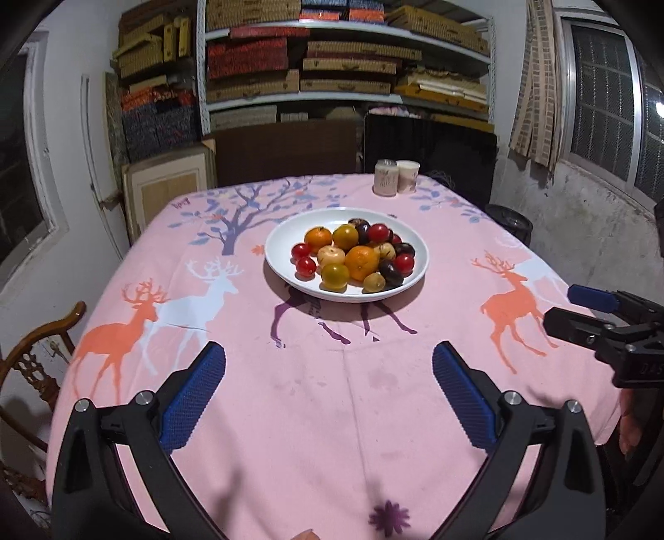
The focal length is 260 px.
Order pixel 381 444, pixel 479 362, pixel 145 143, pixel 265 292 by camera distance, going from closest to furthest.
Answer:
1. pixel 381 444
2. pixel 479 362
3. pixel 265 292
4. pixel 145 143

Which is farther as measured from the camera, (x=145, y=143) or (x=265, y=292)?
(x=145, y=143)

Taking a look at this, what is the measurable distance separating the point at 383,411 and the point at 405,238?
0.999 feet

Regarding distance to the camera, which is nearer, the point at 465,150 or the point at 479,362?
the point at 479,362

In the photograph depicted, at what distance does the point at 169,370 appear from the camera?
0.782ft

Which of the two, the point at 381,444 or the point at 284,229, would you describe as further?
the point at 284,229

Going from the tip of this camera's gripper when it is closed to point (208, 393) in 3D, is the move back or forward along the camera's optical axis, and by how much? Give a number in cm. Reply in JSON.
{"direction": "back", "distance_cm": 3.9}

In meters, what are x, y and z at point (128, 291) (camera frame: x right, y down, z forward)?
(-0.328, 0.030, 0.325)

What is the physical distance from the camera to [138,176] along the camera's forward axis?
3.777ft

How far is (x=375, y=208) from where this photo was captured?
1.948 ft

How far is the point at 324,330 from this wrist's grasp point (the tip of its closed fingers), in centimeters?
17.5

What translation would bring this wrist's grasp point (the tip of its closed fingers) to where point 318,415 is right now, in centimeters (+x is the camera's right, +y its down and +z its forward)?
(-1.0, 9.9, 8.6)

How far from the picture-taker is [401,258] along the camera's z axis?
36.4 centimetres

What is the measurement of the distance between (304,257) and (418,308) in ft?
0.57

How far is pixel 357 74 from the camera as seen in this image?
3.754ft

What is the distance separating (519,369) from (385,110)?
1546 mm

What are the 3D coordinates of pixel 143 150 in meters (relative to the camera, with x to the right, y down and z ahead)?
(-1.196, -0.801, 1.189)

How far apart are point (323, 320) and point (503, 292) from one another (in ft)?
0.97

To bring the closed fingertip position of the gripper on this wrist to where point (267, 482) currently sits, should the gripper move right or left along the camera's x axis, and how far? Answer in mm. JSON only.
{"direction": "left", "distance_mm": 51}

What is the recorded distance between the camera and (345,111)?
4.353 feet

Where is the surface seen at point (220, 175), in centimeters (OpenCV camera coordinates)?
(-62.6, -57.0, 131.2)

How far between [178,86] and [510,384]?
7.579ft

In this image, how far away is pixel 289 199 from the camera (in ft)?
2.08

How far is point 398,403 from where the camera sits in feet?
0.73

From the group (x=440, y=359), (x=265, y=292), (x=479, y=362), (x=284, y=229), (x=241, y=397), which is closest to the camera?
(x=440, y=359)

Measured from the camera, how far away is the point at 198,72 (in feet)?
3.13

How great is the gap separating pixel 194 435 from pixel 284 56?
1487 millimetres
